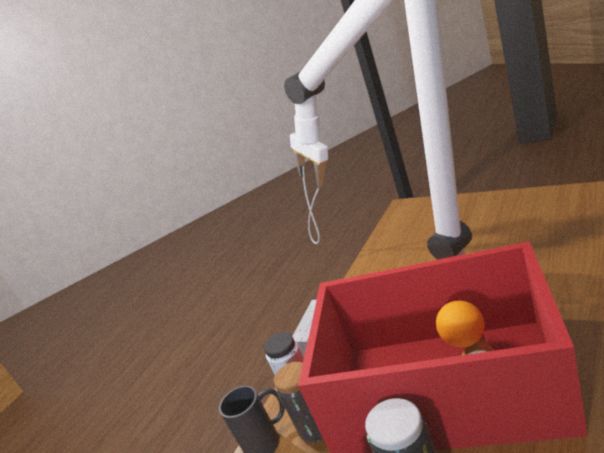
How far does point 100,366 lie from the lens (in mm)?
2607

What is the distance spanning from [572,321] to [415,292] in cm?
27.9

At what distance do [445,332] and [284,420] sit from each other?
339 millimetres

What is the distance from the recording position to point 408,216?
146.2 centimetres

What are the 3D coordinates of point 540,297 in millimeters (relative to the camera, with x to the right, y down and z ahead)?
(357, 107, 778)

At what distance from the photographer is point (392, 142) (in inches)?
100.50

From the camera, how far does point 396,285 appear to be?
3.141 ft

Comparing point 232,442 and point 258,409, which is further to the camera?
point 232,442

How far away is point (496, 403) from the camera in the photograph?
73.3 centimetres

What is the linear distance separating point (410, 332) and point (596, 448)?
364 mm

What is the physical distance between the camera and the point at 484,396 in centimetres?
73.0

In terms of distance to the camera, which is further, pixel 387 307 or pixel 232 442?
pixel 232 442

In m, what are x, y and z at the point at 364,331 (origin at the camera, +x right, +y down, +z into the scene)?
(0.123, 0.207, 1.023)

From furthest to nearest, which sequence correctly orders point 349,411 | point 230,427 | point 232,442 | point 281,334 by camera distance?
1. point 232,442
2. point 281,334
3. point 230,427
4. point 349,411

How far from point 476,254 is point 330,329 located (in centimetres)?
29.1

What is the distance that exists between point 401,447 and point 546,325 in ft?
0.973

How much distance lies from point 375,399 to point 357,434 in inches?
3.37

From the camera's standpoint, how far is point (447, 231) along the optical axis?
1.019m

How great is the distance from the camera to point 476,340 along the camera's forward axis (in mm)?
864

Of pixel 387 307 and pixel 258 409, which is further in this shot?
pixel 387 307

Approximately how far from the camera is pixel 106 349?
272.7 centimetres

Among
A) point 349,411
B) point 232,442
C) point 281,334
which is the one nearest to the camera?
point 349,411

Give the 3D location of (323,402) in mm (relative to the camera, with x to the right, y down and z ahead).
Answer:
(33, 266, 786)
